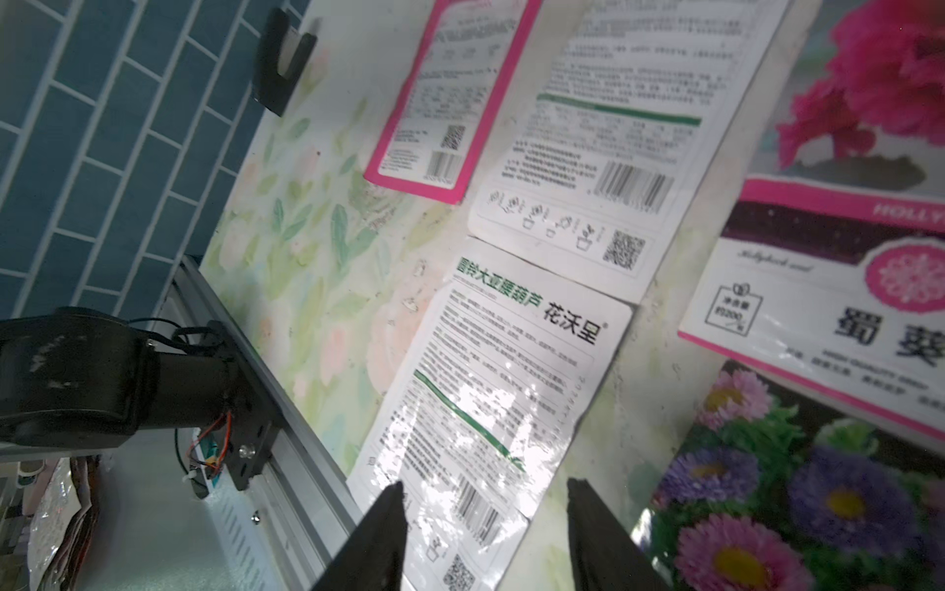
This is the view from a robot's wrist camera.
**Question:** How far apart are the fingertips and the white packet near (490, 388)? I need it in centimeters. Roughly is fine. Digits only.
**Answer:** 9

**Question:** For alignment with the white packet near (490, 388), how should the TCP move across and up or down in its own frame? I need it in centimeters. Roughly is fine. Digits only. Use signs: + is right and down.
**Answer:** (1, 3)

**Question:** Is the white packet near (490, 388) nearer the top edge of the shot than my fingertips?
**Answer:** yes

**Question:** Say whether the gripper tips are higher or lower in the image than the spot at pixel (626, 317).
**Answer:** lower

